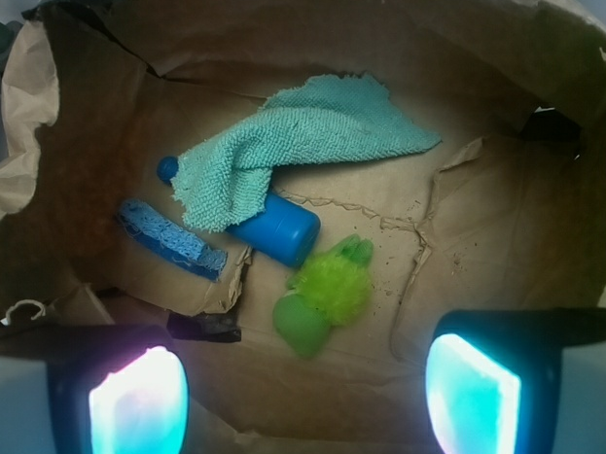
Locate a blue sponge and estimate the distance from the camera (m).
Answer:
[169, 240], 0.182 m

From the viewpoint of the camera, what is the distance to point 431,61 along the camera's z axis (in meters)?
0.179

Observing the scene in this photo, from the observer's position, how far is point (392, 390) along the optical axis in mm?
193

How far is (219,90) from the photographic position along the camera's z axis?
22.1cm

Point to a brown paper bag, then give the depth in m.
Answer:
[480, 217], 0.201 m

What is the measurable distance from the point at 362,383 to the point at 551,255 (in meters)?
0.135

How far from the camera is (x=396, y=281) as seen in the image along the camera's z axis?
0.668 feet

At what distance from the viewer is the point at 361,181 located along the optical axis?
0.215 m

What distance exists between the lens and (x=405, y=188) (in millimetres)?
211

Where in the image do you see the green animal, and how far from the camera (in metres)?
(323,296), 0.188 metres

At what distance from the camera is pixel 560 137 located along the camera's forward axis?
0.180m

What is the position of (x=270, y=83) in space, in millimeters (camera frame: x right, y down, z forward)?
(-21, -97, 214)

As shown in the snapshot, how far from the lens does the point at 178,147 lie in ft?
0.732

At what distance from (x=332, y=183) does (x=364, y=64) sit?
0.075 meters

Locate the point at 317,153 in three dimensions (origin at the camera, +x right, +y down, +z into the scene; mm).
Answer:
(9, -44, 193)

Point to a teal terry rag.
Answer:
[295, 150]

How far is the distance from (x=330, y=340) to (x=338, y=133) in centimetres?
12.8

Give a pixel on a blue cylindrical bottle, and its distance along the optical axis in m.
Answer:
(274,229), 0.177 m

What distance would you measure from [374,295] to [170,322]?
13.7 cm
